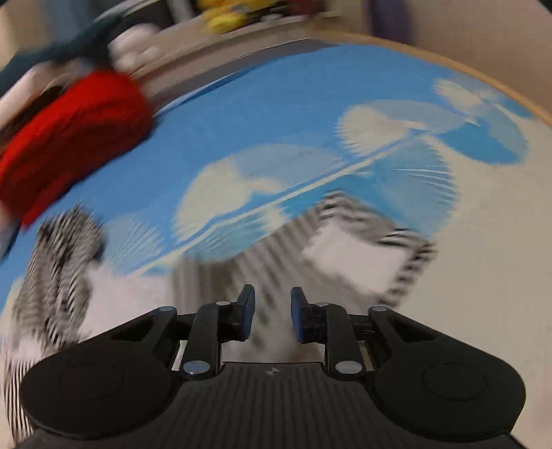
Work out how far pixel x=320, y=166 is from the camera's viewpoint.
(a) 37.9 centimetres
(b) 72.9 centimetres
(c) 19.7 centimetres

a

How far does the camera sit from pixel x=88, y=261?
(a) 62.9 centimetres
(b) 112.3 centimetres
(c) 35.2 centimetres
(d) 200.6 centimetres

c

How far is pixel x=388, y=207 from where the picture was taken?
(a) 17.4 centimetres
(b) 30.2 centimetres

b

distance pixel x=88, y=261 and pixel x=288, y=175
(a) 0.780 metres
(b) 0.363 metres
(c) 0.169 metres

b

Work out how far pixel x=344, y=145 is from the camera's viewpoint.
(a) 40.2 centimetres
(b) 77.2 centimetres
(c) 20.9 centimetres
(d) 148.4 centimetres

a

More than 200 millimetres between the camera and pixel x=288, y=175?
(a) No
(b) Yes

b

